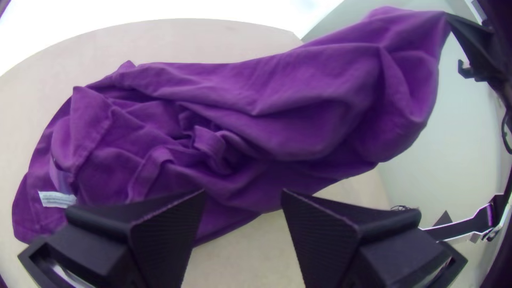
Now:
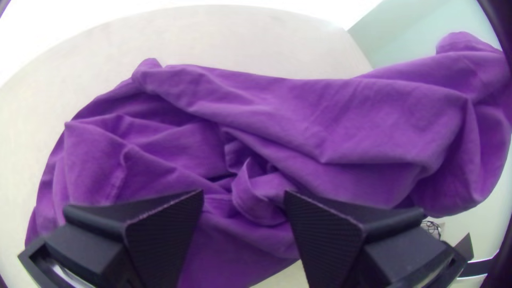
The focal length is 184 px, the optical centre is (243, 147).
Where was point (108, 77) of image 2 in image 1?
[94, 72]
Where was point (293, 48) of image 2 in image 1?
[242, 50]
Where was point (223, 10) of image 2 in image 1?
[185, 22]
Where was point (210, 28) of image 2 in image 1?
[174, 37]
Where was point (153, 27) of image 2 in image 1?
[129, 36]
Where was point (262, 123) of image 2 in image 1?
[206, 93]
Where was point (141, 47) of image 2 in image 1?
[119, 51]
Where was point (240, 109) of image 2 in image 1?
[191, 86]
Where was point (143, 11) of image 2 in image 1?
[121, 23]
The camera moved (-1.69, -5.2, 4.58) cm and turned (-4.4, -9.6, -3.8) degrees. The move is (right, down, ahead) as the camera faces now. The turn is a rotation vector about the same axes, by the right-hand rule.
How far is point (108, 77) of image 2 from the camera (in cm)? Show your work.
In image 1: (94, 72)
Lens distortion: too large to triangulate
Depth: about 15.3 cm
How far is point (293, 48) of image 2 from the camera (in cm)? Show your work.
In image 1: (242, 50)
Lens distortion: too large to triangulate
Depth: about 27.2 cm
